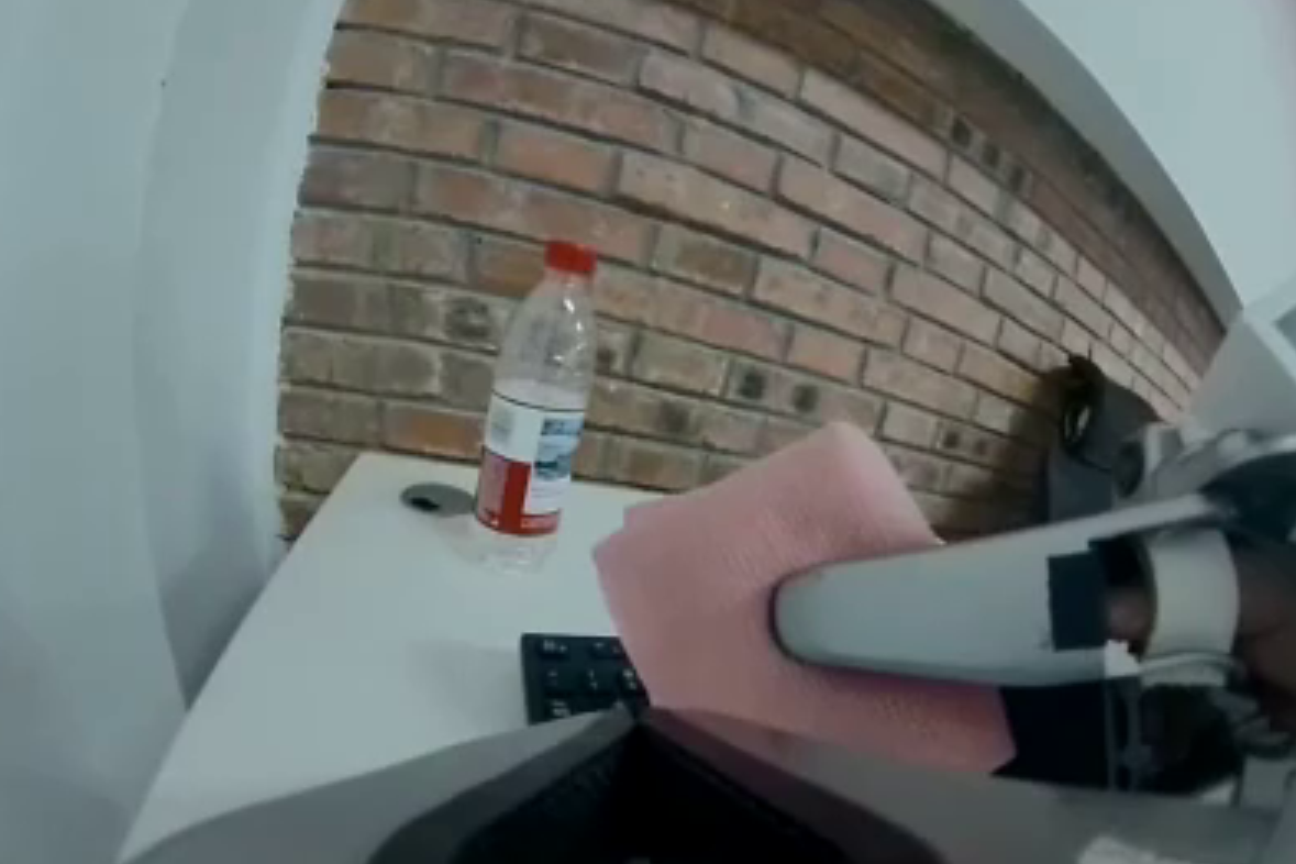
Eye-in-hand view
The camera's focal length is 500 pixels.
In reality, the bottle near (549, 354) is 5.7 cm wide.
